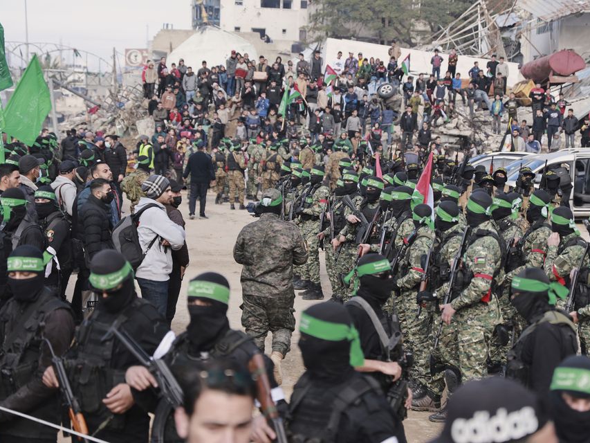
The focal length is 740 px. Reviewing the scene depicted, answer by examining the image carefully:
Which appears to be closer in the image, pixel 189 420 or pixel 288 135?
pixel 189 420

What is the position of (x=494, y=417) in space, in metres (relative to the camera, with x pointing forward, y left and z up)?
(2.19, -0.59, -0.58)

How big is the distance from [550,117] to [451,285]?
62.6 feet

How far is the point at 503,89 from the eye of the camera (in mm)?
28401

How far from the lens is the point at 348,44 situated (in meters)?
36.0

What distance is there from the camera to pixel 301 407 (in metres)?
3.36

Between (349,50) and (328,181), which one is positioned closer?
(328,181)

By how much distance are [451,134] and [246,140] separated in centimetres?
738

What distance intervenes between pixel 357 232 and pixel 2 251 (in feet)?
16.7

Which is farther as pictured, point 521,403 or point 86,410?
point 86,410

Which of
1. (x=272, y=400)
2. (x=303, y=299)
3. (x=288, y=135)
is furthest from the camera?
(x=288, y=135)

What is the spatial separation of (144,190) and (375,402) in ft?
15.5

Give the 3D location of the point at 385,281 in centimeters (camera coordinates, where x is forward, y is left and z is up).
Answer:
(473, -58, -38)

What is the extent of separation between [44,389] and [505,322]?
5.30 meters

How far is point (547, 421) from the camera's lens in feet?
7.72

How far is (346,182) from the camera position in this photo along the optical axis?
11257 millimetres

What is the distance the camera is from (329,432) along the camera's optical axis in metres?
3.21

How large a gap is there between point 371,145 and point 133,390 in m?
20.4

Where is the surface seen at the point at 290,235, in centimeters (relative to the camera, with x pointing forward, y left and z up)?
(725, 4, -14)

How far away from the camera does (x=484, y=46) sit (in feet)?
137

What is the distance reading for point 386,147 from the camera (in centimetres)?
2624

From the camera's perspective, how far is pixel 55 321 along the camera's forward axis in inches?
171

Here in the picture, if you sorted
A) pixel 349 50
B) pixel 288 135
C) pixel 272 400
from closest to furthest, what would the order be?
pixel 272 400, pixel 288 135, pixel 349 50
